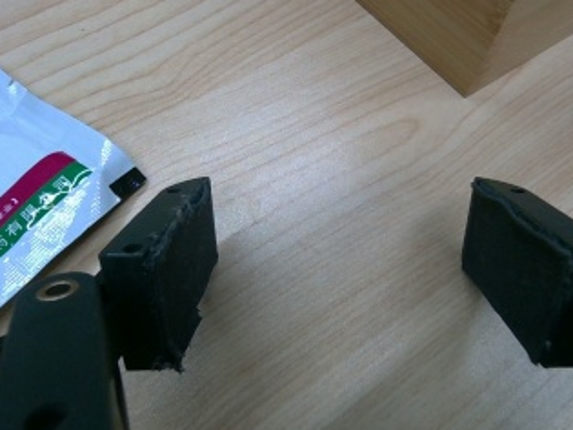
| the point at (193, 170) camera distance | 4.6 inches |
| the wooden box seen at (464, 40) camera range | 4.4 inches |
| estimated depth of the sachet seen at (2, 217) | 4.1 inches |
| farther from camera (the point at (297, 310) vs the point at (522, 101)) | the point at (522, 101) |
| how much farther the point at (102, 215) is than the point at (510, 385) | 1.0 inches |
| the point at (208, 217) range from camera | 3.5 inches |
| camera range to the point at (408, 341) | 3.7 inches |
